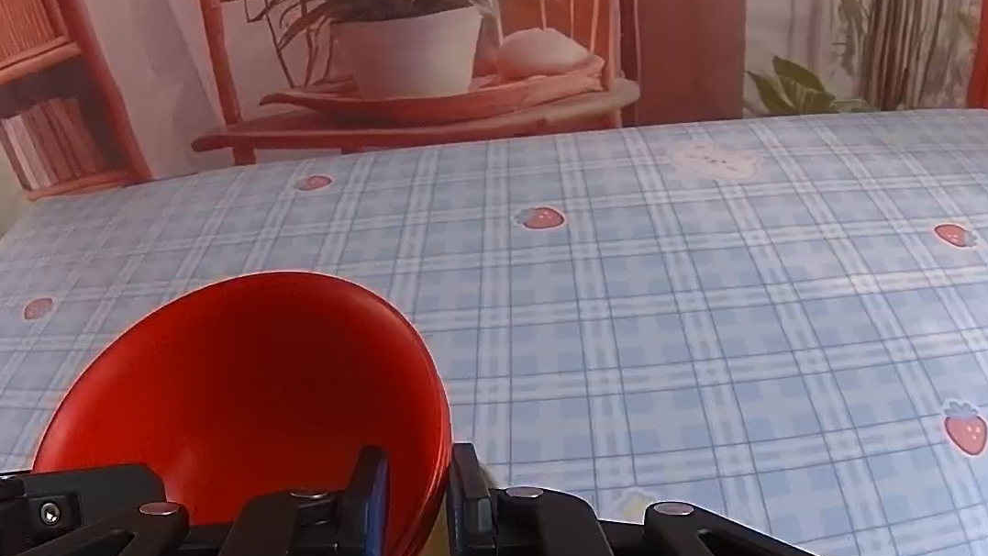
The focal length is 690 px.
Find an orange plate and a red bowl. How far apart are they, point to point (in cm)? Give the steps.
Orange plate: pixel (491, 95), depth ≈ 64.3 cm
Red bowl: pixel (256, 385), depth ≈ 18.6 cm
Difference in the image plane ≈ 24.9 cm
Depth difference = 64.3 − 18.6 = 45.7 cm
Total distance = √(difference in the image plane² + depth difference²) = √(24.9² + 45.7²) = 52.0 cm
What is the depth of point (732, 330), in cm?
31.2
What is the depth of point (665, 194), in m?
0.413
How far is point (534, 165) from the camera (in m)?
0.468
